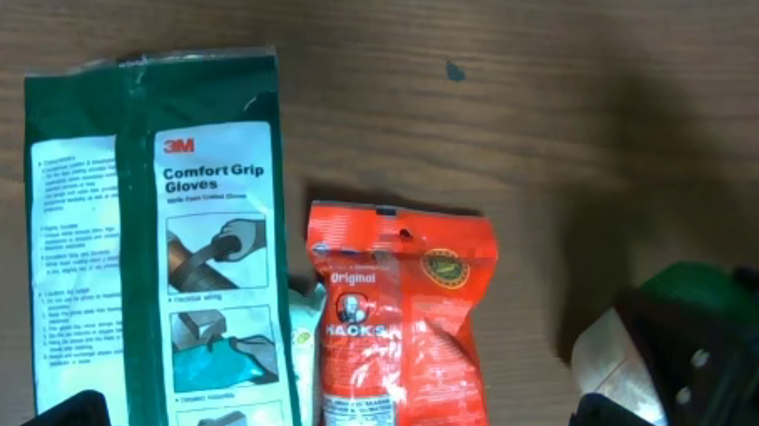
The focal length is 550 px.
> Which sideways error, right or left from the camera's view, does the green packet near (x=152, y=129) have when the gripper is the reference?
left
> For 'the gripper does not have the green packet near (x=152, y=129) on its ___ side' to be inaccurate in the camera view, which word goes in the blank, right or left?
left
